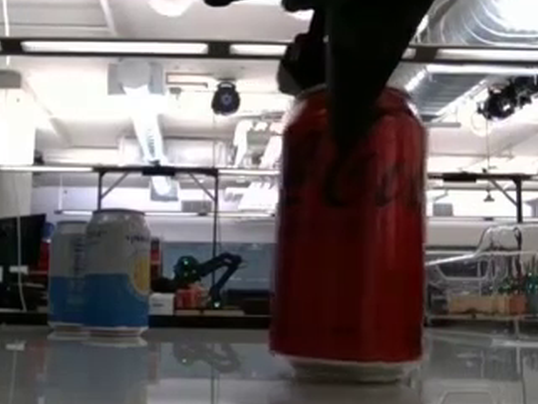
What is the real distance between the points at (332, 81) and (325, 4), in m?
0.035
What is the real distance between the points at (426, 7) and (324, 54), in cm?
9.3
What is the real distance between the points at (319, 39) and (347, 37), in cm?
9.4
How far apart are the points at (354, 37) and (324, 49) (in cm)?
8.7
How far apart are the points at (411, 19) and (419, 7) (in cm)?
0.5
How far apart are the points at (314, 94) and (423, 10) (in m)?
0.086
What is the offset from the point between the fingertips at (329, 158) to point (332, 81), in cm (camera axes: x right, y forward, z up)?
-0.7, -3.3, 2.6
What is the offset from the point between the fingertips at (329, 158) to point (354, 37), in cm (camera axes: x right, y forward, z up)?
0.2, -3.5, 4.3
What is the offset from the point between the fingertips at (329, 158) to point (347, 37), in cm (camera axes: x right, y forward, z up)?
-0.1, -3.5, 4.3
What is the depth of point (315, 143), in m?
0.287
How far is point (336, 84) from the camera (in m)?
0.224
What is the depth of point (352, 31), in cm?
22.2
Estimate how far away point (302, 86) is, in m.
0.304
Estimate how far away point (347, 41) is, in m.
0.222
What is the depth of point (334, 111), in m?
0.225
